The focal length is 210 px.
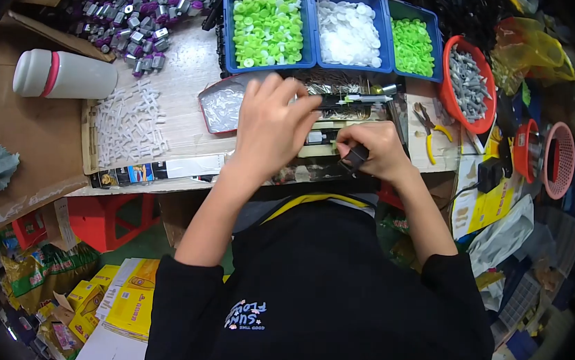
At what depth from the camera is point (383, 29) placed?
0.24 meters

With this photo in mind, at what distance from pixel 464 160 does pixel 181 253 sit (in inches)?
22.57

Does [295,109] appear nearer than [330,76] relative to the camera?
Yes

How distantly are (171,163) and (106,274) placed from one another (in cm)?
140.5

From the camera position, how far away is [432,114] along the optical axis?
1.102 feet

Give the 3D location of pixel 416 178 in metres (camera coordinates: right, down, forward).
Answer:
(0.183, -0.002, 0.262)

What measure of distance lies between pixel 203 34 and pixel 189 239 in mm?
317

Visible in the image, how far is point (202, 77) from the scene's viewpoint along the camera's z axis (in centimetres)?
28.7

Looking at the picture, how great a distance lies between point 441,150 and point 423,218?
7.56 inches

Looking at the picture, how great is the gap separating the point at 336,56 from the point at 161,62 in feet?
0.92

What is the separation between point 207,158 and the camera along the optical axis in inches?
12.49

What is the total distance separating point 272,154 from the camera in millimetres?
220

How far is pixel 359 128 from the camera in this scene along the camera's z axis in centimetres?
24.9

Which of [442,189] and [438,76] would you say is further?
[442,189]

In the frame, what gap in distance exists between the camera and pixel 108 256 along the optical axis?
1137 millimetres

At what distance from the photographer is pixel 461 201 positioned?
383 mm

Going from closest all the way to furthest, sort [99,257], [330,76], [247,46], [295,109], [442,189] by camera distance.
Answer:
[295,109]
[247,46]
[330,76]
[442,189]
[99,257]

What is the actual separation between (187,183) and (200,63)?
19.7 centimetres

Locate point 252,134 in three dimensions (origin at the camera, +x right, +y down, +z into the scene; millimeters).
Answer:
(-36, -47, 216)

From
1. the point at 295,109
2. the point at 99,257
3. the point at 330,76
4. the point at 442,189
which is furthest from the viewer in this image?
the point at 99,257

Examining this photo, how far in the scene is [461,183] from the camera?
36.9cm

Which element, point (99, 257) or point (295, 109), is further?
point (99, 257)

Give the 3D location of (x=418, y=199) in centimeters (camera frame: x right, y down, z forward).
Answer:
(18.7, 2.8, 26.0)
